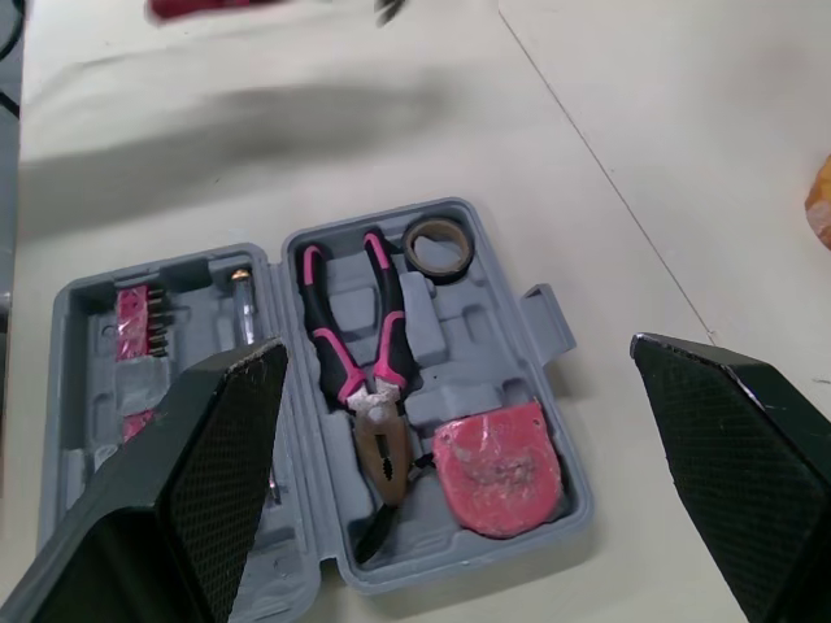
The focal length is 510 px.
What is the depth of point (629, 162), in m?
0.366
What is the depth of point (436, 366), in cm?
27.7
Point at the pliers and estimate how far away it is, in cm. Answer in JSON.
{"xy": [382, 440], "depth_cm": 25.1}
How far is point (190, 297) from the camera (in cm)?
29.9
